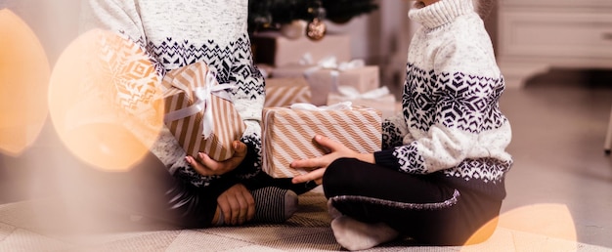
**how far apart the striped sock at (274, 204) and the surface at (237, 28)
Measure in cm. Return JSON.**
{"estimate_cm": 32.6}

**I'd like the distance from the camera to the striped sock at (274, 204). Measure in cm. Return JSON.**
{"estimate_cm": 226.7}

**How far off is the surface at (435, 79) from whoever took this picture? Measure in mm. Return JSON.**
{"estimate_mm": 2057}

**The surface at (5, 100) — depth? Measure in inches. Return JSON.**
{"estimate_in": 95.9}

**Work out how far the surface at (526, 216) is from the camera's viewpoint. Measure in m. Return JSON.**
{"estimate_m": 2.382}

